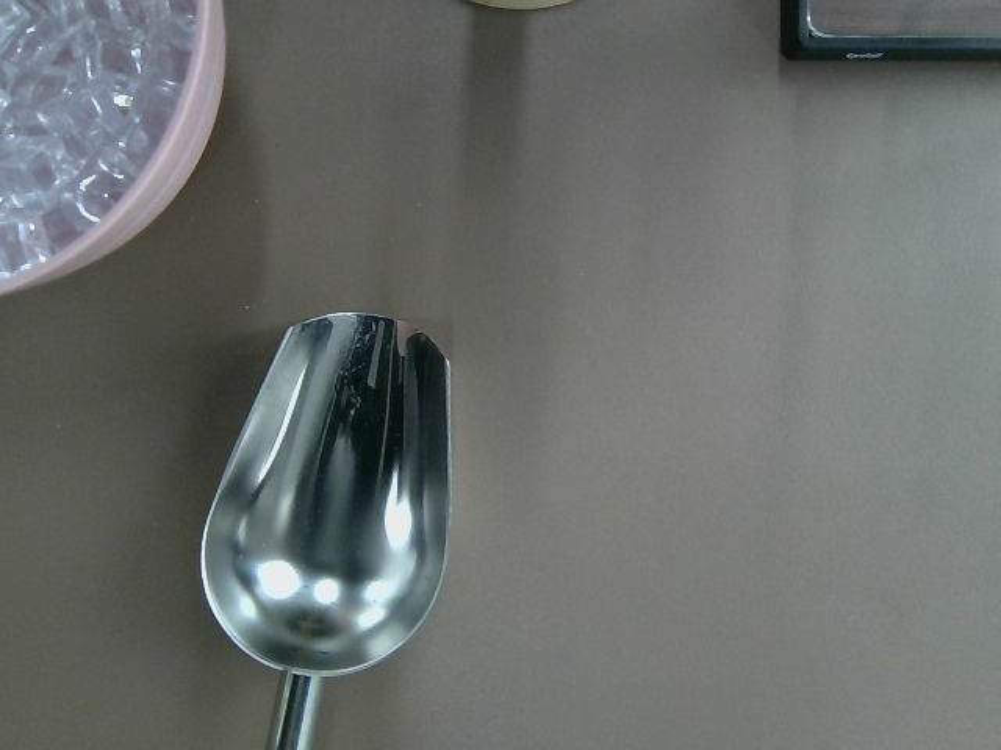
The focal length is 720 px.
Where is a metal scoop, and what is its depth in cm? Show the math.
Pixel: (324, 538)
Endpoints: (281, 669), (406, 323)
Span in the image = sqrt((406 - 281)^2 + (669 - 323)^2) = 368 px
True span: about 15.1 cm
Depth = focal length * true span / span in the image = 720 * 15.1 / 368 = 29.5 cm
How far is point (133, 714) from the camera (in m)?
0.334
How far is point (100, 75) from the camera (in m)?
0.265
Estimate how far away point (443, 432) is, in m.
0.318
